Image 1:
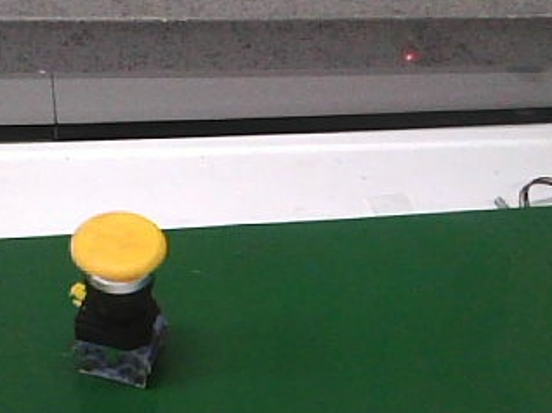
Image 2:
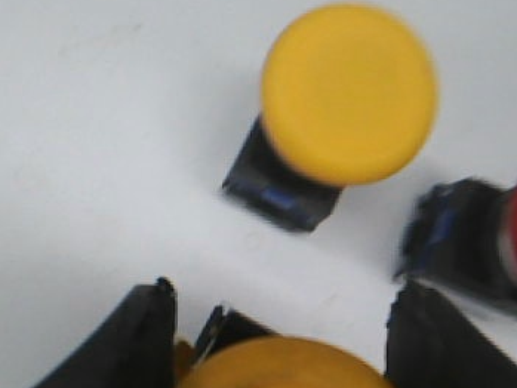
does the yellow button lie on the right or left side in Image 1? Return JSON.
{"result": "left"}
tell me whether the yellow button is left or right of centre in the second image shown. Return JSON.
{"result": "right"}
